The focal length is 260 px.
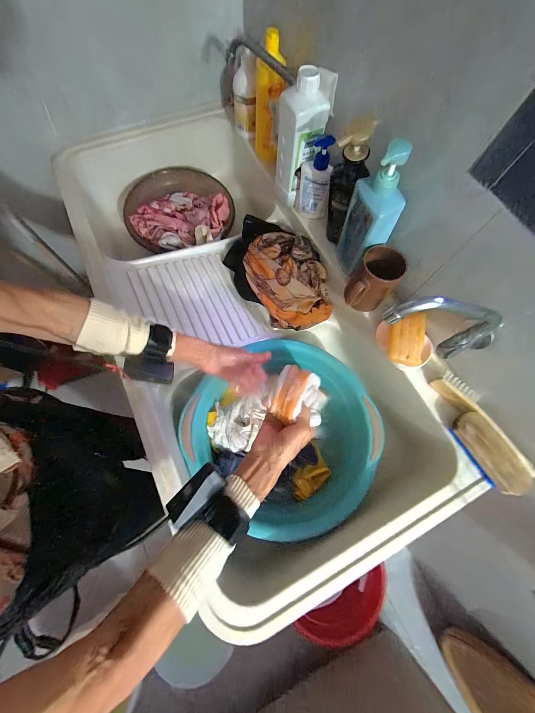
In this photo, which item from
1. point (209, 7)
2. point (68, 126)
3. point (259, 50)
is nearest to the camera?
point (259, 50)

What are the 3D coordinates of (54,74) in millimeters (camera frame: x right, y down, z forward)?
(-542, -718, 646)

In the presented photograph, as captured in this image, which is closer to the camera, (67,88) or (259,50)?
(259,50)

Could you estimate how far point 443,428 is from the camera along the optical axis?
49.7 centimetres

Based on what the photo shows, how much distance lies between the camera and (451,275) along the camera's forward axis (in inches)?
17.33

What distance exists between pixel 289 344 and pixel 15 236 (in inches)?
34.58

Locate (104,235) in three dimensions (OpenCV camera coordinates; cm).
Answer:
(-51.2, -37.9, 80.4)

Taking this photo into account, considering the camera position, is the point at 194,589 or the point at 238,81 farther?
the point at 238,81

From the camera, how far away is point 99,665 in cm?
20.5

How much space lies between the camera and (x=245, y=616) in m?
0.387

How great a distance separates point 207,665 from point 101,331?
3.363ft

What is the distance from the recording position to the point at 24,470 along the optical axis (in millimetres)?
301

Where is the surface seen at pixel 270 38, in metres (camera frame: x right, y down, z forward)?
(0.006, -0.640, 0.519)

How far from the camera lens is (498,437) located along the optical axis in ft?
1.494

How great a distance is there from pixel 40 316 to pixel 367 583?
1097 mm

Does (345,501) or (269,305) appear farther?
(269,305)

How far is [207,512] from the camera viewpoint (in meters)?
0.305

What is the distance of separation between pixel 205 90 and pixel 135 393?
0.949 m

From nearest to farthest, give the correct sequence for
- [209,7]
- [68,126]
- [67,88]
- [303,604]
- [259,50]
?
[303,604] < [259,50] < [209,7] < [67,88] < [68,126]

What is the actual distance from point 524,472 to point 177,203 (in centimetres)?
105.4

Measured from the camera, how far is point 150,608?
0.244 meters

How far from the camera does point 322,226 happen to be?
0.656 m

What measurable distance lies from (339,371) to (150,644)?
502mm
